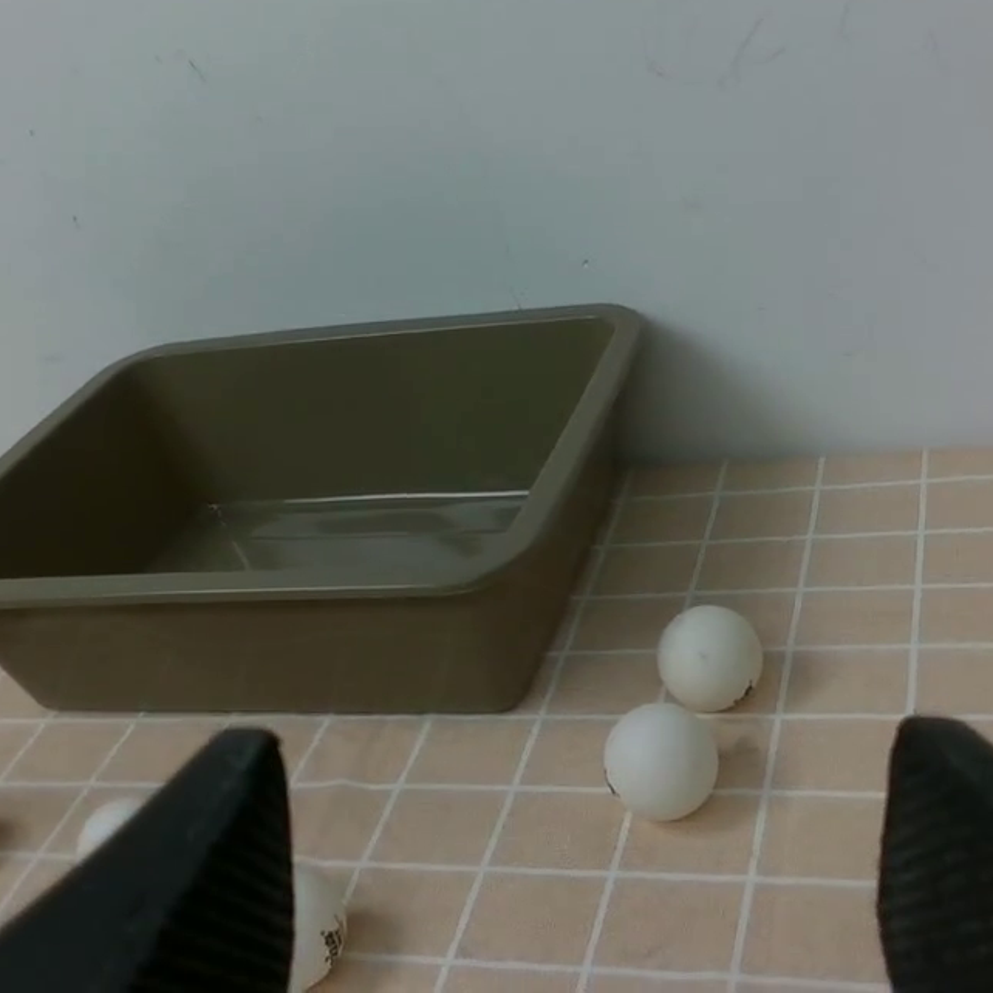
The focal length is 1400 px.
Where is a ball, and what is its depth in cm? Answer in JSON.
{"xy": [661, 750], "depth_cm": 47.4}
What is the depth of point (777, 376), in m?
0.67
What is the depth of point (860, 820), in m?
0.47
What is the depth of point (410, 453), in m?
0.72
